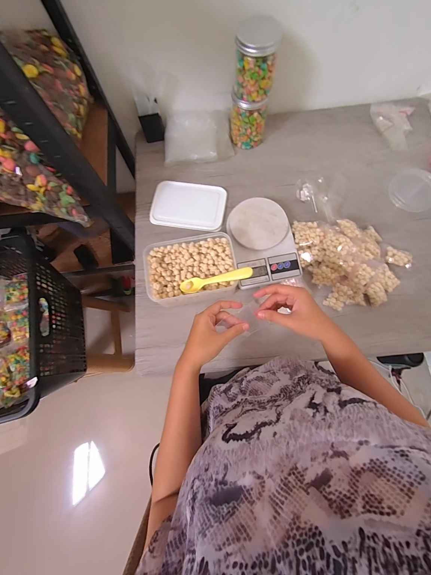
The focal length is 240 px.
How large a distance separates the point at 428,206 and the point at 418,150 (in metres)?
0.223

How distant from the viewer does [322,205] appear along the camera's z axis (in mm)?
565

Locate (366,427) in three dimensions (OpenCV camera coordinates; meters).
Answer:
(0.138, 0.128, 0.218)

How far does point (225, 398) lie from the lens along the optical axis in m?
0.365

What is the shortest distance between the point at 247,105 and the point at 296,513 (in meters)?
0.713

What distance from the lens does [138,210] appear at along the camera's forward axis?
630 mm

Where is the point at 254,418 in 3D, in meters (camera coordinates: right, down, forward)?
(0.045, 0.149, 0.271)

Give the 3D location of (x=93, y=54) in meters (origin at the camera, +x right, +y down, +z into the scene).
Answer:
(-0.293, -0.559, 0.572)

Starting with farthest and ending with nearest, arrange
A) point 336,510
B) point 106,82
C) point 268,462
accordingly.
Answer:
point 106,82
point 268,462
point 336,510

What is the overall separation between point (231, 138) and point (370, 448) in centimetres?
72.8

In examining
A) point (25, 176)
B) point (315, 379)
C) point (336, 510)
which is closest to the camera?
point (336, 510)

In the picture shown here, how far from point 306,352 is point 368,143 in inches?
23.38

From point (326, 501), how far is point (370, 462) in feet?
0.163

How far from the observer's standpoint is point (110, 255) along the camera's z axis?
3.025 feet

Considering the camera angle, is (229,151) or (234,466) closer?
(234,466)

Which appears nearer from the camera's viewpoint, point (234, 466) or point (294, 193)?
point (234, 466)

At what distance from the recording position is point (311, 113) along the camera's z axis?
70.9 cm

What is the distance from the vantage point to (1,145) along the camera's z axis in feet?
1.296

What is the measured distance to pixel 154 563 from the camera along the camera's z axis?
8.84 inches

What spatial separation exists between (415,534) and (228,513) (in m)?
0.127

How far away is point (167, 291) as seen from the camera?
1.638 feet

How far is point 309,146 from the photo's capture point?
26.58 inches

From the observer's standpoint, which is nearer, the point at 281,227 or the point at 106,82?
the point at 281,227
